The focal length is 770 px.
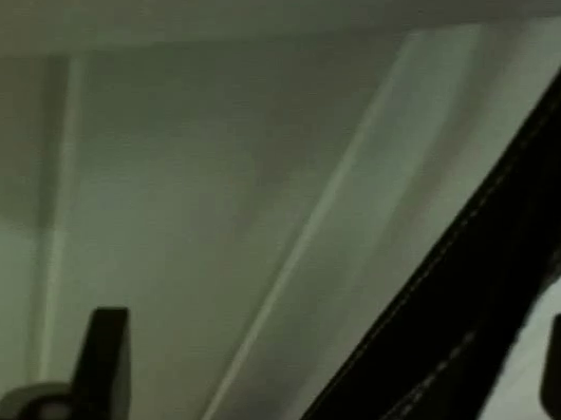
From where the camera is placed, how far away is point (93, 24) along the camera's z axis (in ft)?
0.409

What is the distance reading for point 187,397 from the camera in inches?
12.45

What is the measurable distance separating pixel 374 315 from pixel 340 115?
5.74 inches

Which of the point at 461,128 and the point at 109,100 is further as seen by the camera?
the point at 461,128

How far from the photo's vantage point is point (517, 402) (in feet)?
2.013

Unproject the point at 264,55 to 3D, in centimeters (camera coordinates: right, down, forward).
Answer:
(-0.4, -3.3, 16.9)

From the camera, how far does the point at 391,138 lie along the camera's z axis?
8.68 inches

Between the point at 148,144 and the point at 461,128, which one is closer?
the point at 148,144

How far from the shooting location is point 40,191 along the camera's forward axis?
168mm

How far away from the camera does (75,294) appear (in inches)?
8.29

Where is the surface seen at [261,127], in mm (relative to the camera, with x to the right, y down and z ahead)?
(-5, -20, 190)

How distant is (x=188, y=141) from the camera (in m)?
0.181

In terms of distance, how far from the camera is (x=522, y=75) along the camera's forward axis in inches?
8.79

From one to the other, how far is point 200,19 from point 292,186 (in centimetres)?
8.9

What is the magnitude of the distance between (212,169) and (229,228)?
0.103 feet

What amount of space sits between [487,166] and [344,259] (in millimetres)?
55

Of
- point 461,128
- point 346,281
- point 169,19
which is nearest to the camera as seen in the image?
point 169,19

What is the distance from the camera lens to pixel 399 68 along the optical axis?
0.195 meters

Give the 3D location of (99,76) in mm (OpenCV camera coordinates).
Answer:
(-35, -26, 150)

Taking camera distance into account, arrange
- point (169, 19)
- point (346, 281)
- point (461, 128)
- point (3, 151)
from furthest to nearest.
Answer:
point (346, 281)
point (461, 128)
point (3, 151)
point (169, 19)

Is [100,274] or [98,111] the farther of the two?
[100,274]

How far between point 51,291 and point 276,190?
68 mm

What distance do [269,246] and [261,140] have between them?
55 mm
